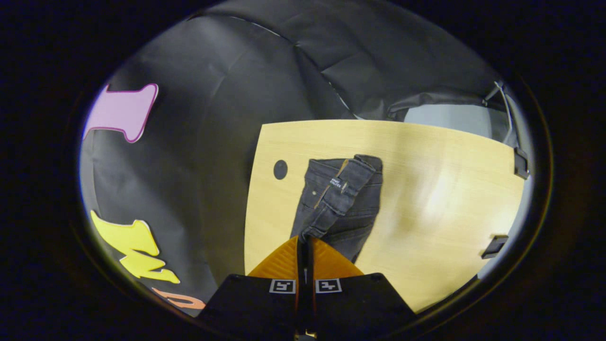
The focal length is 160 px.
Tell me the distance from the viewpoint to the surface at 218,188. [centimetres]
~40.1 centimetres
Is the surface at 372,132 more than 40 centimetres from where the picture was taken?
No
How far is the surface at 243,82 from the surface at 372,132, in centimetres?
~39.4 centimetres
